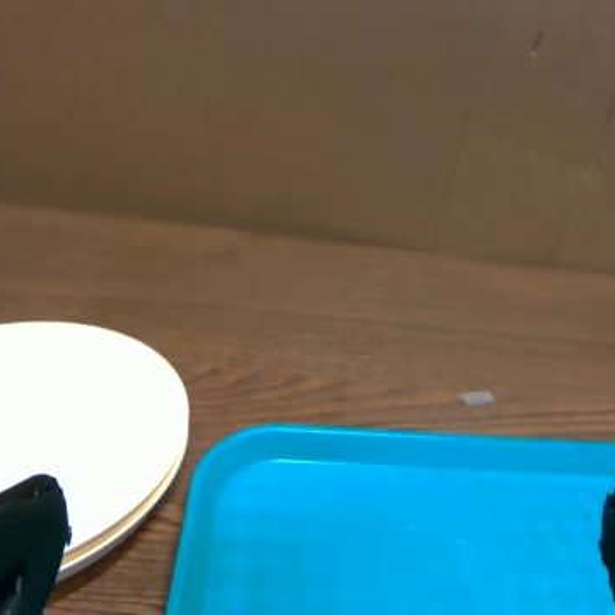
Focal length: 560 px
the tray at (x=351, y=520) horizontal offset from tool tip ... 8 mm to the right
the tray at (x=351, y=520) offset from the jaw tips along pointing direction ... 146 mm
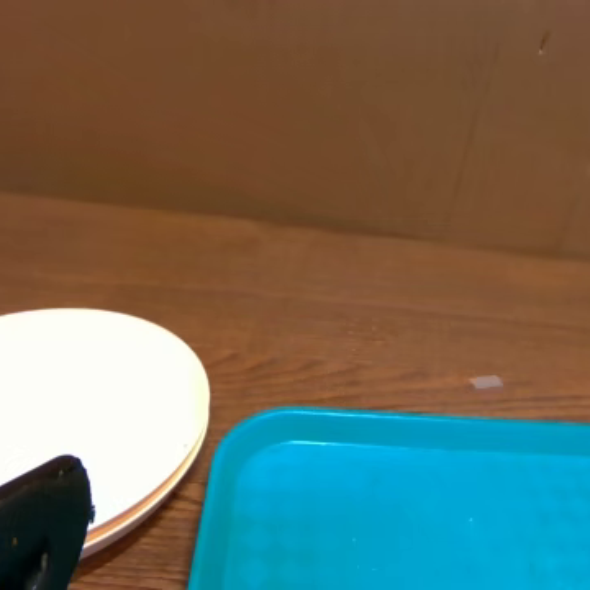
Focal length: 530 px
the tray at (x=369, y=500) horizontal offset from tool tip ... 12 mm to the right
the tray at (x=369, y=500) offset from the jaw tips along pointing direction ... 145 mm
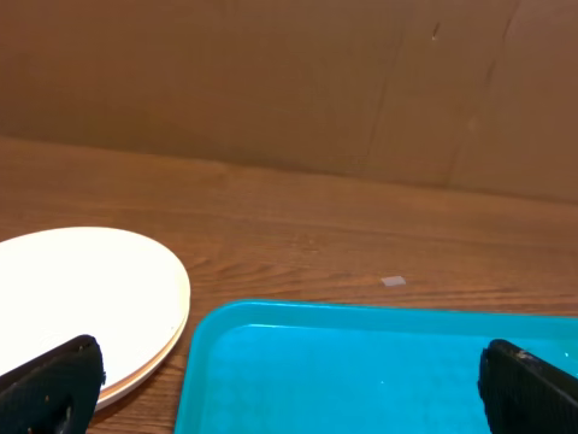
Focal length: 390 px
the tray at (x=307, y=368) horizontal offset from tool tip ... 12 mm to the right
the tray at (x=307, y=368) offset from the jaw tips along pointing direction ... 145 mm
